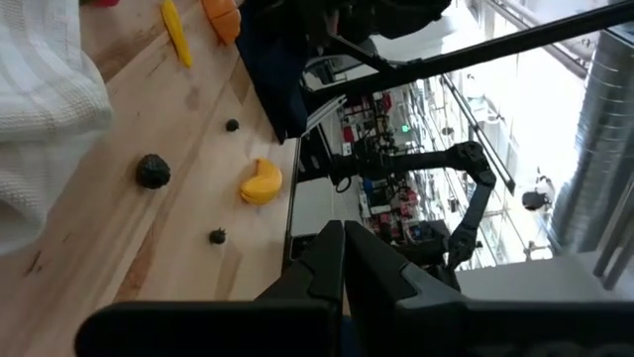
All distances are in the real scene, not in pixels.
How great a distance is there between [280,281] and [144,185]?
212mm

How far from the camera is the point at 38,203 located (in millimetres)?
134

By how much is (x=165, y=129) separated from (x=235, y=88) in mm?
182

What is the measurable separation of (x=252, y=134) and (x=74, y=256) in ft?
1.01

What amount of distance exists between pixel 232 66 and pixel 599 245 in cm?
378.8

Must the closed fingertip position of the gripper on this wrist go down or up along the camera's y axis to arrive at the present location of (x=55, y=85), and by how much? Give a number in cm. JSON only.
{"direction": "up", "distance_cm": 6.1}

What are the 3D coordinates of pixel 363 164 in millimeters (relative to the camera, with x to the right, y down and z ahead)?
(128, -50, 935)

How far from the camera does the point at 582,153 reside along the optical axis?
8.298 ft

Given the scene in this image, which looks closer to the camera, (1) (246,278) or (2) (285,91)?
(1) (246,278)

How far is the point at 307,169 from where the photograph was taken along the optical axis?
36.41 inches

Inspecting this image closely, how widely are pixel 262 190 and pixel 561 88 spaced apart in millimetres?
3543

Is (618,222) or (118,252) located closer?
(118,252)

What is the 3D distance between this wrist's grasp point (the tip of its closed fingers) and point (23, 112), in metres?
0.13

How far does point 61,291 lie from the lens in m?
0.17

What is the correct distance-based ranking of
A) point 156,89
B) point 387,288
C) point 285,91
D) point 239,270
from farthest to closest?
1. point 285,91
2. point 239,270
3. point 156,89
4. point 387,288

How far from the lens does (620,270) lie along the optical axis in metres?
2.70

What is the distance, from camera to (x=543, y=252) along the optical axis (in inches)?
134.77

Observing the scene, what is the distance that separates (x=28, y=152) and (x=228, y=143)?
10.34 inches

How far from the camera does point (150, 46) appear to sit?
11.21 inches

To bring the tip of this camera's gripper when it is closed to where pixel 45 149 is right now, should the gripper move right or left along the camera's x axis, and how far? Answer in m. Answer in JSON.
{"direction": "left", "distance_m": 0.126}

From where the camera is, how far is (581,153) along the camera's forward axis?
8.298ft

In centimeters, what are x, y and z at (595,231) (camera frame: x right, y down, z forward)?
(253.2, 45.9, 290.0)

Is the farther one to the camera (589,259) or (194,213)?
(589,259)

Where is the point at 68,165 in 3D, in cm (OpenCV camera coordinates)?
(-12.1, -0.8, 15.4)

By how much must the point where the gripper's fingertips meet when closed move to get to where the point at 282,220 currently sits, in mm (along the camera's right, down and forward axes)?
(-67, 43, 397)

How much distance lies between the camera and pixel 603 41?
2.17 metres

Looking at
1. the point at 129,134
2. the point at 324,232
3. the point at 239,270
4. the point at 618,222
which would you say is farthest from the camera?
the point at 618,222
